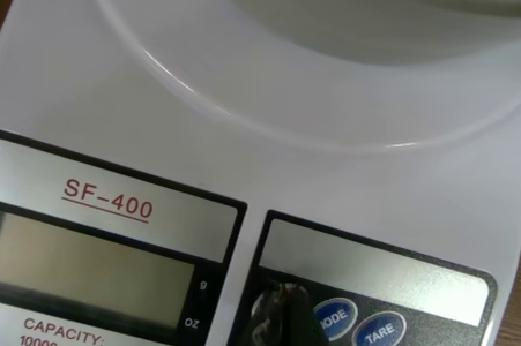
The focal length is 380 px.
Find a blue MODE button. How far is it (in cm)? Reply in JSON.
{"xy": [335, 316], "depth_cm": 10.3}
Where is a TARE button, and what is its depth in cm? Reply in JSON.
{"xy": [381, 333], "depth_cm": 10.4}
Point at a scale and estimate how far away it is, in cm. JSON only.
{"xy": [419, 187], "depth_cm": 10.5}
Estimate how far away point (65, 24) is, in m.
0.097
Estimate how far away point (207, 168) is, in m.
0.099
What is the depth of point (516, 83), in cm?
10.6
